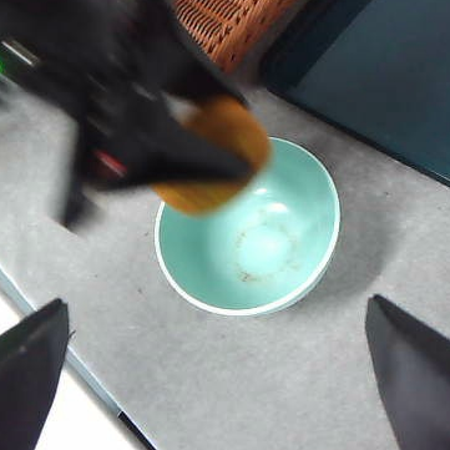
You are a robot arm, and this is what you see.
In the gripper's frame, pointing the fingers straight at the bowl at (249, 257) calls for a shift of 0.9 inches to the right and 4.8 inches down.
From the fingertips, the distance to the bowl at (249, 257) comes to 10.9 inches.
